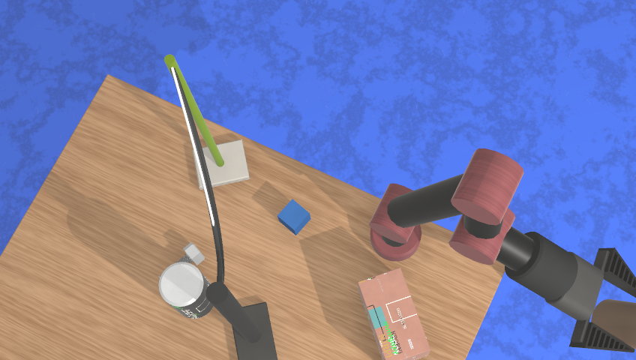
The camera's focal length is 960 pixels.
What's the camera depth reading for the box near (393, 316)? [m] Return JSON. Answer: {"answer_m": 1.42}
Depth of point (367, 186) from the viewer? [m] Return JSON. Answer: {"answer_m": 2.37}
How far off is the can near (185, 289) from the box near (393, 316)? [m] Return JSON. Answer: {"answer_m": 0.31}
Checking: how far is the cube near (294, 217) from my camera right now? [m] Return JSON. Answer: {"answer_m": 1.51}
